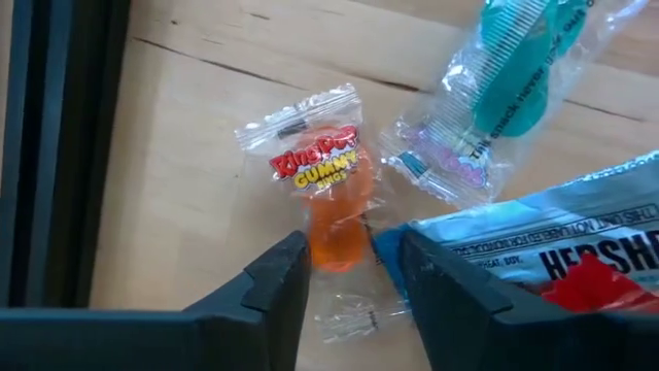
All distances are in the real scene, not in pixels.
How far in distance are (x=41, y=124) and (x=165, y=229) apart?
4.8cm

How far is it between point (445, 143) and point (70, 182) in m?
0.117

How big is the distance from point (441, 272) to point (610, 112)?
0.061 m

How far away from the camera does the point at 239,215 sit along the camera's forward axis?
0.110 metres

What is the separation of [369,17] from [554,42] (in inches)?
1.87

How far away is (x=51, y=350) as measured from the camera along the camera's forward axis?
0.112 feet

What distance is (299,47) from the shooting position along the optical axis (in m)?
0.096

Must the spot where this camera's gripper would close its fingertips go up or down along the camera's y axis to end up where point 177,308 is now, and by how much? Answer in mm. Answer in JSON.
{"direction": "down", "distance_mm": 25}

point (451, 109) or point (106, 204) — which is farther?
point (106, 204)

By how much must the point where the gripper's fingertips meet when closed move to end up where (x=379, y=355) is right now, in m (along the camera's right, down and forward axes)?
(0.006, 0.036, 0.001)

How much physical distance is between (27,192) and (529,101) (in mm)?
153

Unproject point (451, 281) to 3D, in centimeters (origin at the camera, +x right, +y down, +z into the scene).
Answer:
(2.6, 2.0, 7.2)

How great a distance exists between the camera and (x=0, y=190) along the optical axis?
0.104m

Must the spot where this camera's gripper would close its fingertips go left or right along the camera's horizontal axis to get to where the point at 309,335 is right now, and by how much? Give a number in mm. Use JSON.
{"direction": "left", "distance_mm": 18}

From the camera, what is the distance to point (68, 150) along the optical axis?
102 millimetres

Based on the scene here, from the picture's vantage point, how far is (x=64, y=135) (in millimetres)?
99

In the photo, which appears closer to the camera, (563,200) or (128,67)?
(563,200)

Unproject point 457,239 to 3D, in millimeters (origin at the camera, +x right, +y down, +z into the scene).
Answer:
(35, 14, 94)

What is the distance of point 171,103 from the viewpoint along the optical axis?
10.6 cm

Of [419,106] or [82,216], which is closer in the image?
[419,106]

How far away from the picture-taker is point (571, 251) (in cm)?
8.4

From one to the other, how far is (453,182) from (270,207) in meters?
0.056

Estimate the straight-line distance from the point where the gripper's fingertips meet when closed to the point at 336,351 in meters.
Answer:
0.038

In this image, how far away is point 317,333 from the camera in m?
0.113

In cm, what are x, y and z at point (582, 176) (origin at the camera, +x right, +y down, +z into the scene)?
(6.5, -0.3, 8.6)
